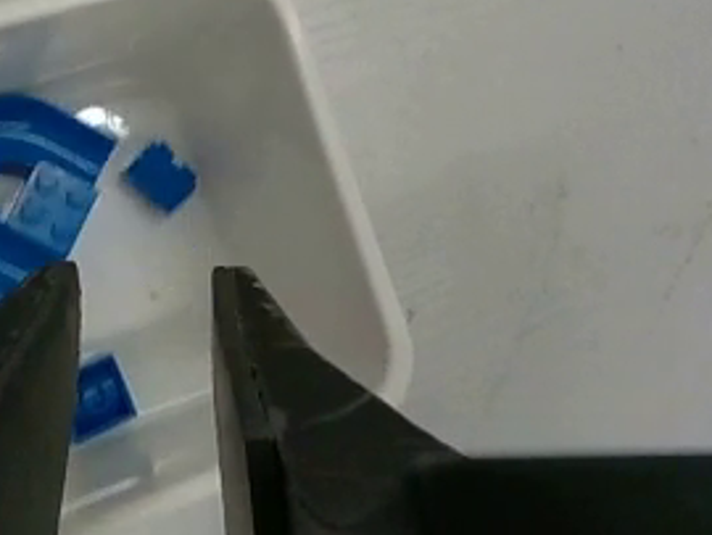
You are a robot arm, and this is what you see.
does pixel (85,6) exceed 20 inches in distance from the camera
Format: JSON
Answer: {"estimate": false}
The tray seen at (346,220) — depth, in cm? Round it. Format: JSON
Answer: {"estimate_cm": 21}
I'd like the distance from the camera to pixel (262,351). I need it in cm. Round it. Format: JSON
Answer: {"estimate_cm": 11}
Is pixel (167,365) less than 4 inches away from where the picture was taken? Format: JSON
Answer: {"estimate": false}
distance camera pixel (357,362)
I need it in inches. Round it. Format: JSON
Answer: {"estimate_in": 9}
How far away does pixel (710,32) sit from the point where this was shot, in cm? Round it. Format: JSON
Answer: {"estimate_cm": 34}
